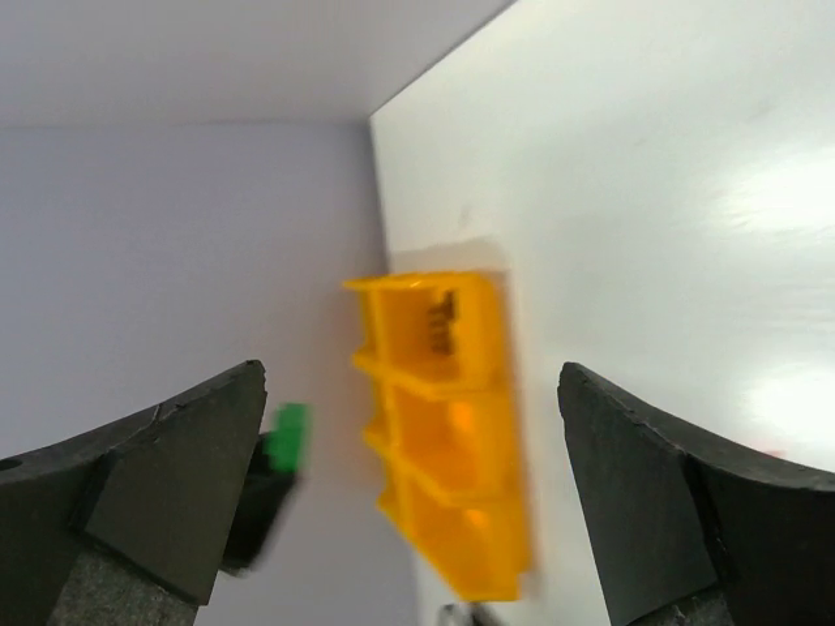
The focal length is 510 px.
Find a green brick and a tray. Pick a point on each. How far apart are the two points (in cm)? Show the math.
Green brick: pixel (291, 436), depth: about 36.6 cm
Tray: pixel (452, 431), depth: about 68.5 cm
Offset in the image plane: about 14.8 cm
Depth offset = 68.5 - 36.6 = 31.9 cm
Straight-line distance = sqrt(offset in the image plane^2 + depth offset^2) = sqrt(14.8^2 + 31.9^2) = 35.2 cm
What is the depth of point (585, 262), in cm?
41.3
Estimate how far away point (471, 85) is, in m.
0.516
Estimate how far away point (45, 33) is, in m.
0.406
